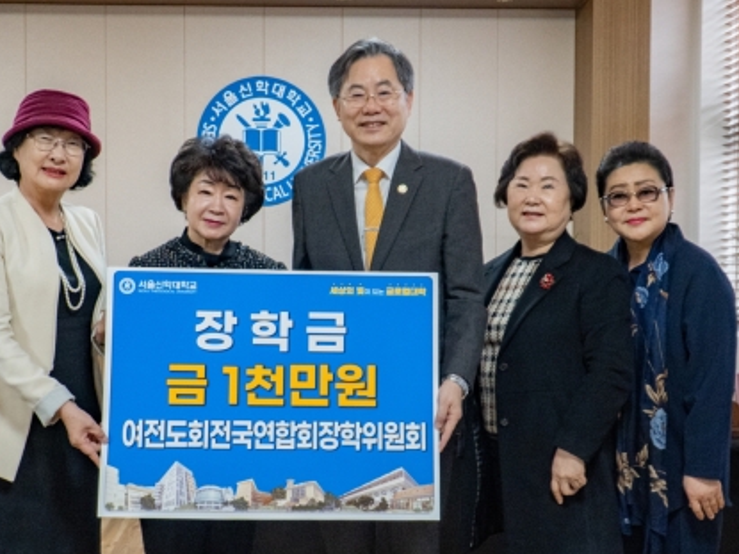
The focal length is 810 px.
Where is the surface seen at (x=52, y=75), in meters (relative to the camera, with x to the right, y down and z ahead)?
(-1.66, -1.05, 4.17)

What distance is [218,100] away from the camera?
421 cm

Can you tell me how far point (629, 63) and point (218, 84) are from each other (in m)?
2.07

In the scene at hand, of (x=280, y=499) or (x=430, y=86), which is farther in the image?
(x=430, y=86)

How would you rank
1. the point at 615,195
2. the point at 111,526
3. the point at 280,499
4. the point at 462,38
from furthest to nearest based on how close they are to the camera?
the point at 462,38
the point at 111,526
the point at 615,195
the point at 280,499

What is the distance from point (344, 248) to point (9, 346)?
2.24 feet

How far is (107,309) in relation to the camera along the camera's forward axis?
5.08ft

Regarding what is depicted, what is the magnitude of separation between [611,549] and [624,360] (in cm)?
39

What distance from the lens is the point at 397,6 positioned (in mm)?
4219

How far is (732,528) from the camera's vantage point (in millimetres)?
2269

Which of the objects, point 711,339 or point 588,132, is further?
point 588,132

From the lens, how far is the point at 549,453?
168 cm

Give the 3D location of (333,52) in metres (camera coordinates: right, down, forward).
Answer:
(-0.19, -1.18, 4.27)

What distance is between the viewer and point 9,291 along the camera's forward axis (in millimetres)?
1605

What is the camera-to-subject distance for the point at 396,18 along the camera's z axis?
425cm

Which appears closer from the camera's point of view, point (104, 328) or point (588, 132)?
point (104, 328)

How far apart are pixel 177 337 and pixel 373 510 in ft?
1.61

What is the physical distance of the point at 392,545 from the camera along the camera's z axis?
1.62 metres

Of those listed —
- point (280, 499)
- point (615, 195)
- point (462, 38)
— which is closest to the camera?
point (280, 499)

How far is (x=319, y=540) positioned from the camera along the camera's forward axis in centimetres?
221

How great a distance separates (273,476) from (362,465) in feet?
0.55

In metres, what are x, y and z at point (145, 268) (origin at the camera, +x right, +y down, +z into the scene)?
(-0.43, -0.02, 1.56)

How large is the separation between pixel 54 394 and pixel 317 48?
305 centimetres
